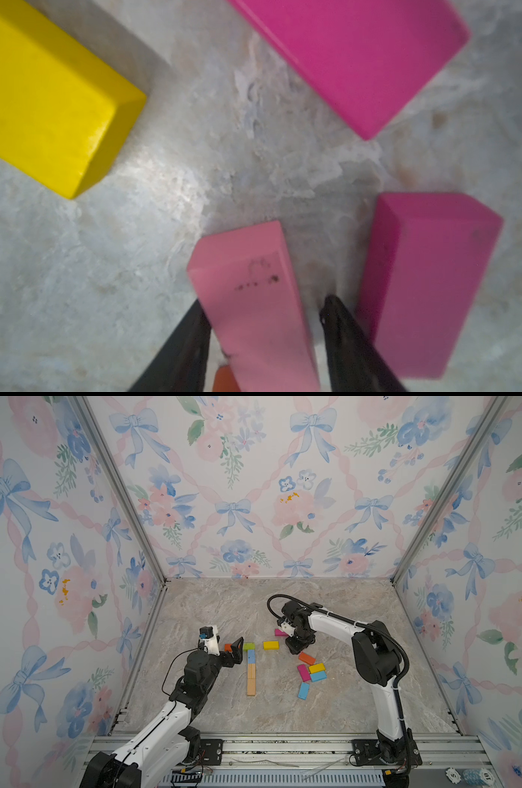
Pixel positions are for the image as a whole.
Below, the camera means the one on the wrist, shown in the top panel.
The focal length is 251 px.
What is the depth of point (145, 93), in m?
0.069
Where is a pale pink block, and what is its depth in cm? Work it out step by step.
Location: (247, 265)
Edge pixels: (213, 328), (300, 303)
Size in the image = √((300 - 213)² + (328 - 303)²) = 91 px
Actual size ≈ 2.8 cm
Depth = focal length · actual size / size in the image = 251 · 2.8 / 91 = 7.7 cm
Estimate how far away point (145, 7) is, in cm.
6.3
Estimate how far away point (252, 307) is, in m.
0.076
